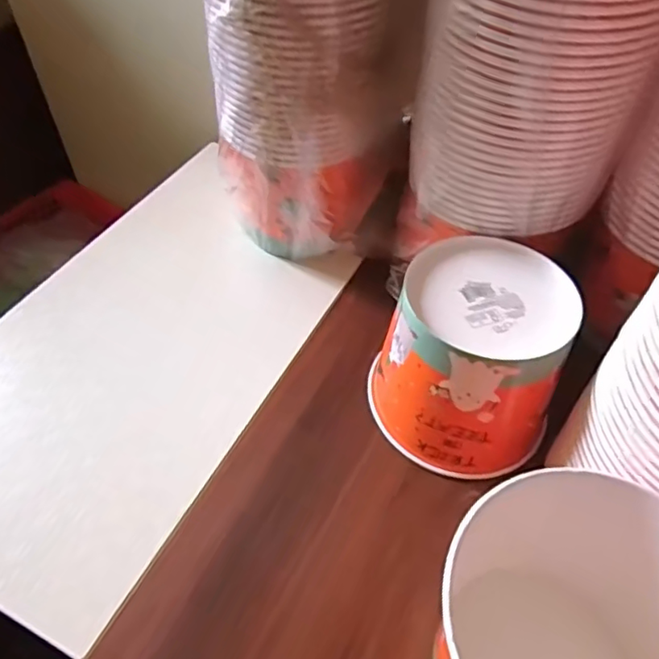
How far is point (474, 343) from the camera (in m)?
0.413
